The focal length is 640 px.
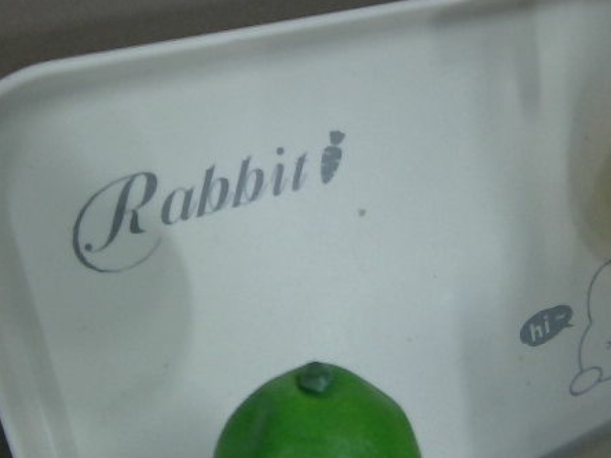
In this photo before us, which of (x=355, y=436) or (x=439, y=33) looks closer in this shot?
(x=355, y=436)

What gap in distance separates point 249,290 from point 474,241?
3.54 inches

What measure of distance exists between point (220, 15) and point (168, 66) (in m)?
0.02

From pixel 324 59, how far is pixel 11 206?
0.325 ft

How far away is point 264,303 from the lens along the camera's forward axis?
21.0 centimetres

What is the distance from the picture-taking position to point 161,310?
0.19 metres

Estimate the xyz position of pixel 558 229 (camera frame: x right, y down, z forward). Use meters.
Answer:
(0.100, 0.000, 0.261)

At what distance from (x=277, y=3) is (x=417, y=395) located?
15.6cm

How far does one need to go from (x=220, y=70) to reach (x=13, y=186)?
0.07 m

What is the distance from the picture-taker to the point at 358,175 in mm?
212

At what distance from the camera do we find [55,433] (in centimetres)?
19.0

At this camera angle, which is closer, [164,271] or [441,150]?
[164,271]

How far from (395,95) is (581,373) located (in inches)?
6.55

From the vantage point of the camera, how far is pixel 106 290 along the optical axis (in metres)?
0.18

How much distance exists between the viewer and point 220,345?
207 millimetres

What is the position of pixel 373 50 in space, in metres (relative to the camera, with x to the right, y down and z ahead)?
(0.021, -0.056, 0.200)

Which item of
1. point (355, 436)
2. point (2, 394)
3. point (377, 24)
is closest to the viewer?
point (355, 436)

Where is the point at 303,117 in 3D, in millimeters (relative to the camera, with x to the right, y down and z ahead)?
(-1, -34, 196)

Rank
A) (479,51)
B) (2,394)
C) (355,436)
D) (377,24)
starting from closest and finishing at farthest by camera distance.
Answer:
(355,436) < (2,394) < (377,24) < (479,51)

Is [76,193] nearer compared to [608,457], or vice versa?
[76,193]

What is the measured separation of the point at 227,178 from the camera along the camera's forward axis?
191 millimetres

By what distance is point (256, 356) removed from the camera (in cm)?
21.5

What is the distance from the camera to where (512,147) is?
0.778 feet
